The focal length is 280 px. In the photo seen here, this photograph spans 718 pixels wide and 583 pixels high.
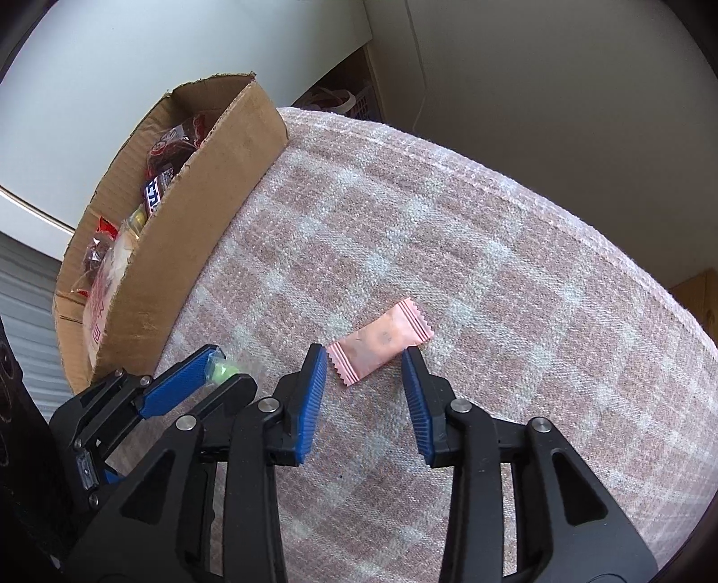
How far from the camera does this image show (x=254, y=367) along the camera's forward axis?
145 millimetres

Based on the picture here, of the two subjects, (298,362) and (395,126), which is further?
(395,126)

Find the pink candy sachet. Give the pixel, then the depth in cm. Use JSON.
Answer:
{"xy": [380, 341], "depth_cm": 13.3}

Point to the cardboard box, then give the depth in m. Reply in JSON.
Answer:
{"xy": [187, 232], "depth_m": 0.142}

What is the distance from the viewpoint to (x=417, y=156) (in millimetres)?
156

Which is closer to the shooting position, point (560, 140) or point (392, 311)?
point (392, 311)

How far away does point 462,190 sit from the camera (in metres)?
0.144

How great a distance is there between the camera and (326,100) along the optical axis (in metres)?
0.549

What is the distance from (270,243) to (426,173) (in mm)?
103

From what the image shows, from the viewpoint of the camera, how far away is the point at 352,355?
134 mm

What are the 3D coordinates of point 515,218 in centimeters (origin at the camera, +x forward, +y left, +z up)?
(13.3, -8.6, 3.6)

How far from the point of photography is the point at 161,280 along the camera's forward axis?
0.137 meters

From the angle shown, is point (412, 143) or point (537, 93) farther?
point (537, 93)

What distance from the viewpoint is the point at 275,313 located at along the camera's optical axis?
5.90 inches

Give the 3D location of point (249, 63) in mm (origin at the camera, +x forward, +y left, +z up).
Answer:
(283, 162, 322)

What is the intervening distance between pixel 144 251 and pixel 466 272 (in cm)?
17.1

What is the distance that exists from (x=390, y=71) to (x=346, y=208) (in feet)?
1.804

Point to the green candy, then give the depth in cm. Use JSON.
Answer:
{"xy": [221, 369], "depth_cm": 13.2}

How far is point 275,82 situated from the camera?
34.5cm

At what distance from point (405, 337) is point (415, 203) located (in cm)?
7.4
